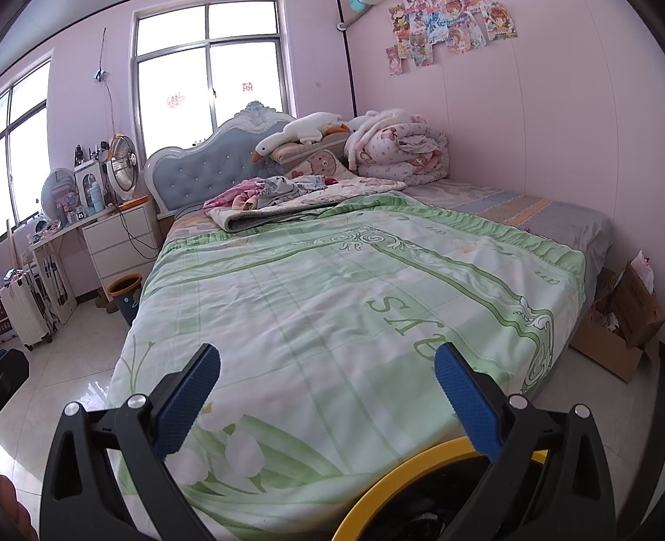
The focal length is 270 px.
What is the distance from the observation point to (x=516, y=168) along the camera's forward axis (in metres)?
1.227

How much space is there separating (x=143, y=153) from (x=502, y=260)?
2.605 m

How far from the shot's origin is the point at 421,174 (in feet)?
5.133

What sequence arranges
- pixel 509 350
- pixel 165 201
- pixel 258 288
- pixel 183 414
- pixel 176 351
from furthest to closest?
pixel 165 201 > pixel 258 288 > pixel 176 351 > pixel 509 350 > pixel 183 414

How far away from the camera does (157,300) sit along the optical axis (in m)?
0.496

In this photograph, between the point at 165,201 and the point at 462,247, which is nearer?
the point at 462,247

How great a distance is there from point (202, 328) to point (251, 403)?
0.193m

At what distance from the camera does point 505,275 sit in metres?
0.450

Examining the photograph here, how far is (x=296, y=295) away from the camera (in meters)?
0.483

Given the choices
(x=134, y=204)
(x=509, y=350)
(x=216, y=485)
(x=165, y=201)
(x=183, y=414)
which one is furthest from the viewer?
(x=165, y=201)

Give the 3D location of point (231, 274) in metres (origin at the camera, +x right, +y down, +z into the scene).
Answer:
(-0.235, 0.010, 0.595)

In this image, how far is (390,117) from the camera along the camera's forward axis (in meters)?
1.505

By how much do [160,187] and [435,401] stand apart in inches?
89.05

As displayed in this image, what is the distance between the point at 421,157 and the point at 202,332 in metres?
1.588

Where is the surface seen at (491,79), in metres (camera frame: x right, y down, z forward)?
(0.976, -1.157, 1.089)

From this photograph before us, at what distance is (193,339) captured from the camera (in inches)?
14.67

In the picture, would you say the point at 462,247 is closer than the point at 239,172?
Yes

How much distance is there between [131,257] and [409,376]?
2044 mm

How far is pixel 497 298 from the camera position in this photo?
39.7 centimetres

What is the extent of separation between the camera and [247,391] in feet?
0.906

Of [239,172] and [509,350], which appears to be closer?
[509,350]

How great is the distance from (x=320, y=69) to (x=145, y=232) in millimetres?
2189

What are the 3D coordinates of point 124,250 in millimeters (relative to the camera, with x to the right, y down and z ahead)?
(-1531, -144, 1530)
